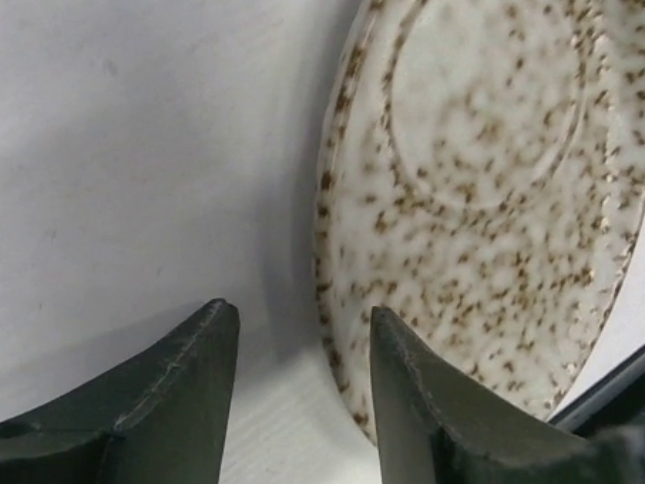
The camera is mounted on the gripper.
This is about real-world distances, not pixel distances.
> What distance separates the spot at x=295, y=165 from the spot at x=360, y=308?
about 4 centimeters
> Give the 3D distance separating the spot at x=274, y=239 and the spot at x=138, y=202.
about 3 centimeters
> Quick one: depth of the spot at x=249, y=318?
about 15 centimeters
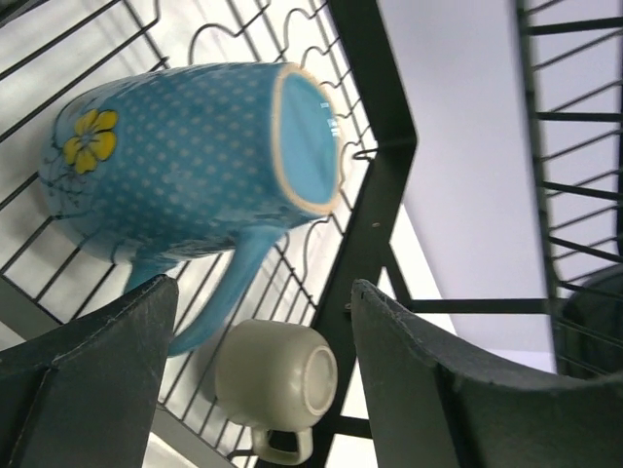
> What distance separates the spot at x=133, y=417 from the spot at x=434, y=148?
about 57 centimeters
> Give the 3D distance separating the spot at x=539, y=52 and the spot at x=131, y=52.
about 43 centimeters
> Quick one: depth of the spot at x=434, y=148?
about 60 centimeters
